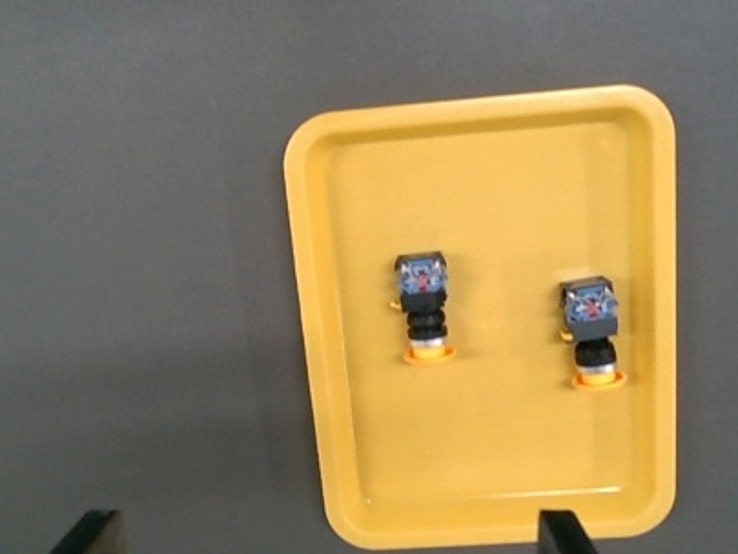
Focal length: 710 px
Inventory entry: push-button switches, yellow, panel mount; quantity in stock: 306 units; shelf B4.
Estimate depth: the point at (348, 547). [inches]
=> 23.0 in, roughly.
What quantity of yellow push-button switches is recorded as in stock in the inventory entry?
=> The inventory entry records 306 units in stock.
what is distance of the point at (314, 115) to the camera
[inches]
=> The depth is 20.2 in.
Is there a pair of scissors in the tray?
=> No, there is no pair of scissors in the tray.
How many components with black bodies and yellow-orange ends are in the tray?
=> There are two such components in the tray.
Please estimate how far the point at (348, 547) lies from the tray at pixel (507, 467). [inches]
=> 5.9 in or so.
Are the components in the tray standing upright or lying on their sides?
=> Lying on their sides
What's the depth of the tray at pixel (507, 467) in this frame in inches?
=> Estimated at 22.1 in.
